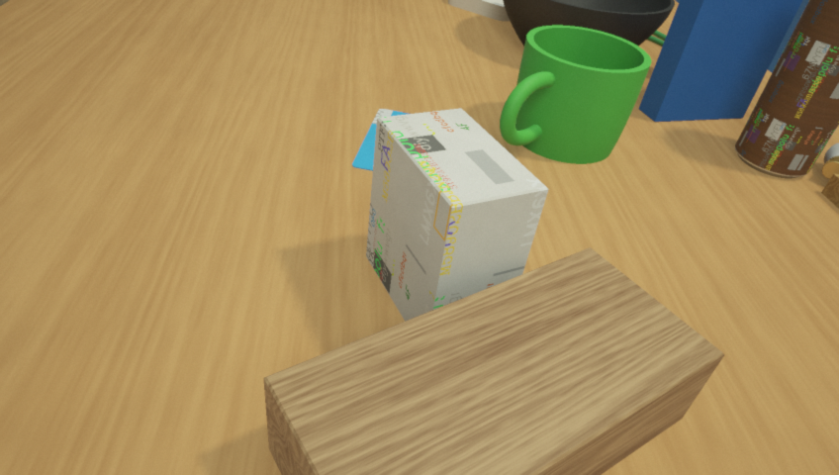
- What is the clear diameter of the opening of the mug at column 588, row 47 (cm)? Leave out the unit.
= 7
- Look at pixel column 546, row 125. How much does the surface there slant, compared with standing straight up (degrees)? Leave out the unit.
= 4
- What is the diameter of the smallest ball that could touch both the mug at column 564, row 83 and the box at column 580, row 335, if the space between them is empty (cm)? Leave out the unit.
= 12
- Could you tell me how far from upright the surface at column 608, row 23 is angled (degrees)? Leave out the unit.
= 15
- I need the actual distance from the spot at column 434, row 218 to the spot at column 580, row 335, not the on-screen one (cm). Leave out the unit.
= 7
